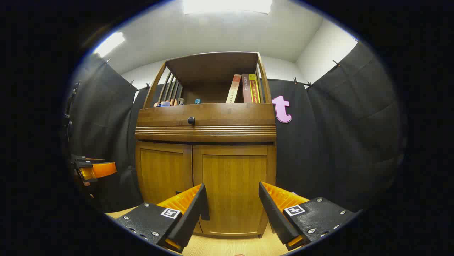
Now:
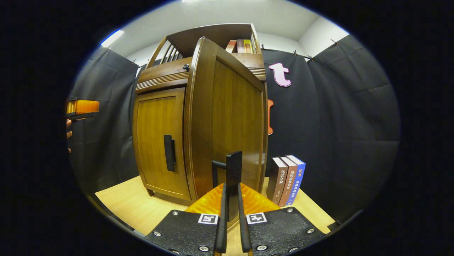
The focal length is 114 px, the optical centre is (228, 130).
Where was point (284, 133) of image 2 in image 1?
[286, 170]
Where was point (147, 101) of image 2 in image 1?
[151, 151]
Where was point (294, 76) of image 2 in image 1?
[294, 108]
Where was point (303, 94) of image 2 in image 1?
[303, 128]
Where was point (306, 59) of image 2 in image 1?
[306, 87]
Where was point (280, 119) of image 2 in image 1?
[281, 158]
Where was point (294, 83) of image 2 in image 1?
[294, 117]
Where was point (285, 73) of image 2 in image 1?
[286, 107]
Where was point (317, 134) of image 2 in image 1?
[316, 165]
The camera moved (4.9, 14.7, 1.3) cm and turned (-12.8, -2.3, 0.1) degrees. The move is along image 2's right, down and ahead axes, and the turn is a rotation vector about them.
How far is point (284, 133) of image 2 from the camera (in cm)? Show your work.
In image 1: (286, 170)
Lens distortion: too large to triangulate
Depth ≈ 86.1 cm
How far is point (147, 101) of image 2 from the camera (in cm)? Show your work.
In image 1: (151, 151)
Lens distortion: too large to triangulate
Depth ≈ 38.2 cm
